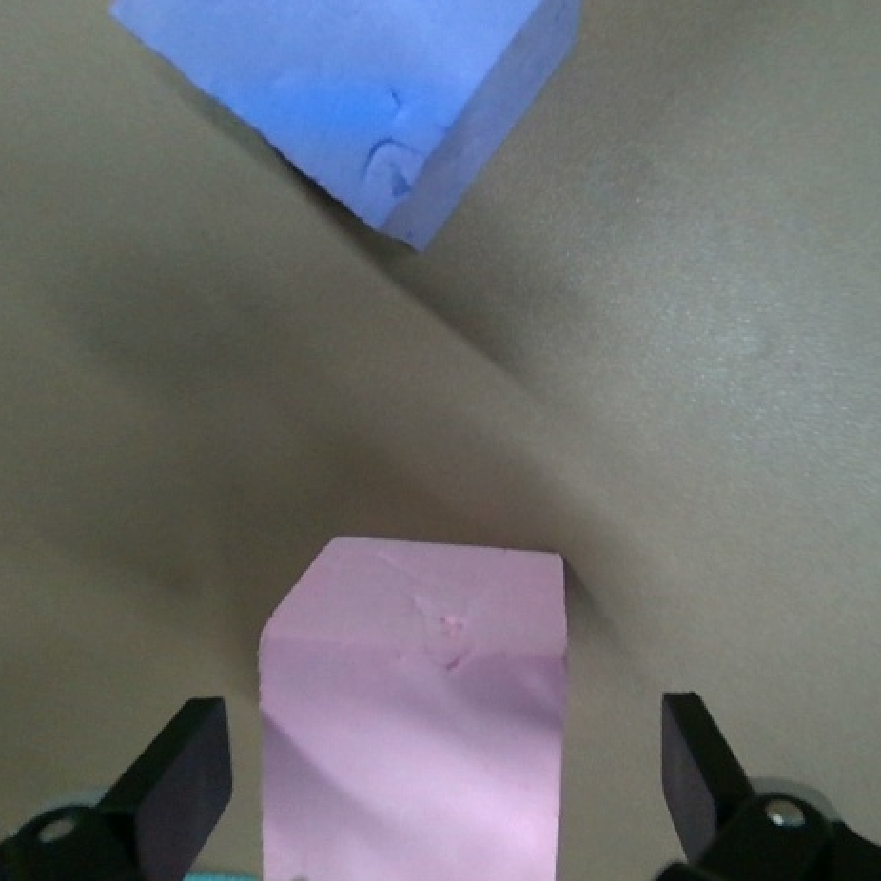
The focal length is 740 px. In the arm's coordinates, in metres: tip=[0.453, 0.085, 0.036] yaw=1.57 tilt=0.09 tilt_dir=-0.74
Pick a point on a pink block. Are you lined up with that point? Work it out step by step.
Pink block: pixel (411, 661)
Where the gripper would land: (446, 704)
Error right in the image ≈ -0.004 m
Error up in the image ≈ 0.022 m
Image right, in the arm's axes = (cos(yaw), sin(yaw)) = (cos(1.57), sin(1.57)) = (0.001, 1.000)
Image up, in the arm's axes = (-sin(yaw), cos(yaw)) = (-1.000, 0.001)
Move = error right * image right + error up * image up = -0.004 * (0.001, 1.000) + 0.022 * (-1.000, 0.001) = (-0.022, -0.004) m
Target = tip + move = (0.453, 0.085) + (-0.022, -0.004) = (0.431, 0.081) m
Distance to move = sqrt((-0.022)^2 + (-0.004)^2) = 0.022 m
Lined up (within 0.02 m)? 0.022 >= 0.02, so no
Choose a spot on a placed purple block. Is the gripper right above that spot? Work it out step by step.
Placed purple block: pixel (387, 82)
Where the gripper would land: (446, 704)
Error right in the image ≈ -0.006 m
Error up in the image ≈ 0.127 m
Image right, in the arm's axes = (cos(yaw), sin(yaw)) = (cos(1.57), sin(1.57)) = (0.001, 1.000)
Image up, in the arm's axes = (-sin(yaw), cos(yaw)) = (-1.000, 0.001)
Move = error right * image right + error up * image up = -0.006 * (0.001, 1.000) + 0.127 * (-1.000, 0.001) = (-0.127, -0.006) m
Target = tip + move = (0.453, 0.085) + (-0.127, -0.006) = (0.326, 0.079) m
Distance to move = sqrt((-0.127)^2 + (-0.006)^2) = 0.127 m
Lined up (within 0.02 m)? 0.127 >= 0.02, so no
